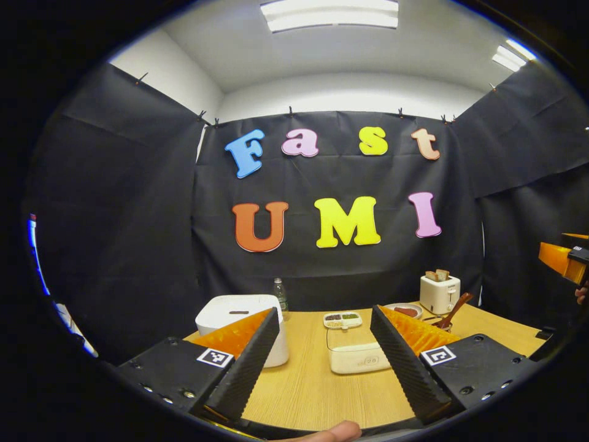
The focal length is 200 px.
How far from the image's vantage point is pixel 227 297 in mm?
613

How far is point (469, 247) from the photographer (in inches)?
33.00

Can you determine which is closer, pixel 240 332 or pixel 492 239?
pixel 240 332

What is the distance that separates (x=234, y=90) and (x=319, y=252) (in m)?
2.453

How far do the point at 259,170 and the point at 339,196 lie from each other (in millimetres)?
510

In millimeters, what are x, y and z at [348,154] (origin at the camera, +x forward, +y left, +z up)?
(1094, -318, 466)

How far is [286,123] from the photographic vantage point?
117.5 centimetres

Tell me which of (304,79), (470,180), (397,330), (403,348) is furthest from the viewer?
(304,79)

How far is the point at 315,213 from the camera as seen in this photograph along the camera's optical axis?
1069 millimetres

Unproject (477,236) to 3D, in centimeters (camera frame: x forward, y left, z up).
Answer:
(82.2, -114.1, -11.3)

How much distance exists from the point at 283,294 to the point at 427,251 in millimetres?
830

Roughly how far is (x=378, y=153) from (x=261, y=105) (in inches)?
57.36

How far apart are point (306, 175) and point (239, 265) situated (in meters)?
0.694

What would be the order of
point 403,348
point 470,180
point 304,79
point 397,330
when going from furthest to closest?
1. point 304,79
2. point 470,180
3. point 397,330
4. point 403,348

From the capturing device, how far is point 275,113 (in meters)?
1.199

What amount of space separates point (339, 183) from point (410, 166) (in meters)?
0.475

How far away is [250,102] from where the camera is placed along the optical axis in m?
1.785

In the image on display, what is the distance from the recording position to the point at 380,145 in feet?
3.494

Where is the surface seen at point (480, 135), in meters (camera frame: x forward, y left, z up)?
(0.697, -1.161, 0.663)

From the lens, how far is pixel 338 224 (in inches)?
40.93

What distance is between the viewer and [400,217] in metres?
0.975

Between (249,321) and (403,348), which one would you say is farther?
(249,321)
